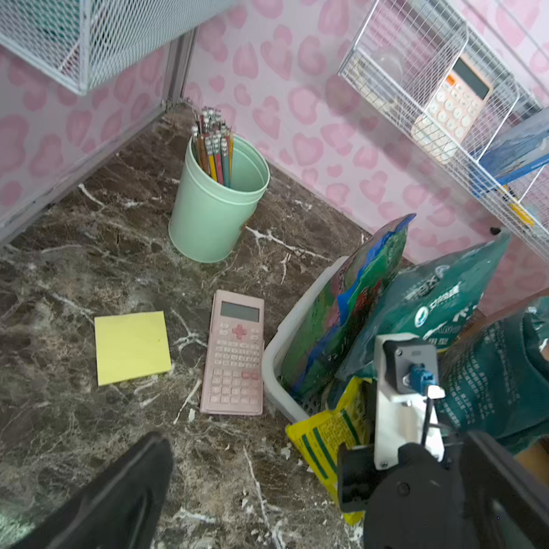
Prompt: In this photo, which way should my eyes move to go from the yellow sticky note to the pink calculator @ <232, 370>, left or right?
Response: right

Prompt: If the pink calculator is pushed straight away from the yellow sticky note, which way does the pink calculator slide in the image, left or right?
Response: right

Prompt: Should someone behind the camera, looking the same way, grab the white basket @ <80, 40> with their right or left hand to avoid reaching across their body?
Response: left

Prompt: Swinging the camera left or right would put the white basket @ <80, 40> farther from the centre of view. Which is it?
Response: right

